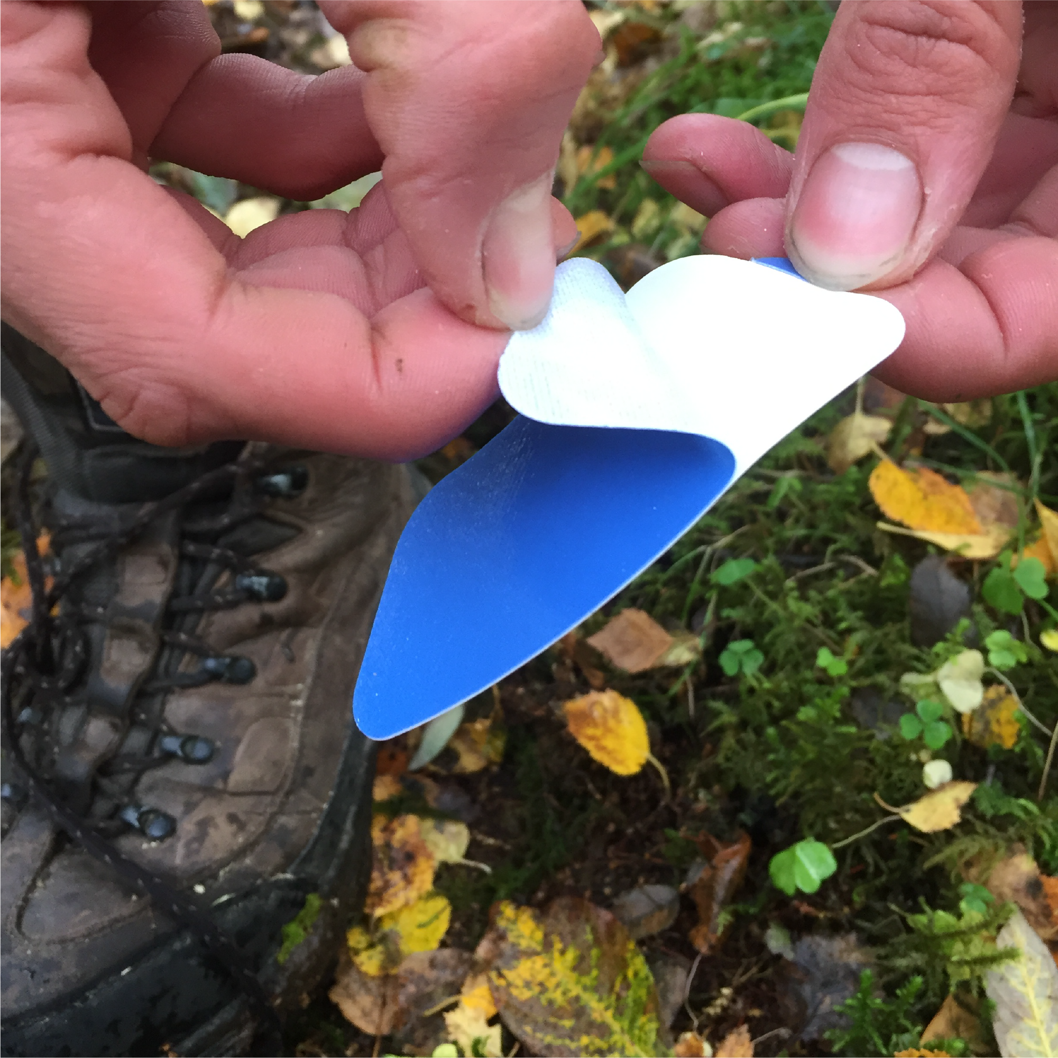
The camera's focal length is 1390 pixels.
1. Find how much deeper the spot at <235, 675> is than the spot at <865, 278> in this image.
Looks like 0.090 m.
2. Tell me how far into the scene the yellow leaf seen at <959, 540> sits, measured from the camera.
The camera is 0.383 m from the yellow leaf seen at <959, 540>.
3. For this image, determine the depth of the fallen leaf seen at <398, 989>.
About 0.361 m from the camera.
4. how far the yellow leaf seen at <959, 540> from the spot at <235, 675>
0.202 m
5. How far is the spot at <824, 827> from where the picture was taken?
Somewhere near 0.358 m.
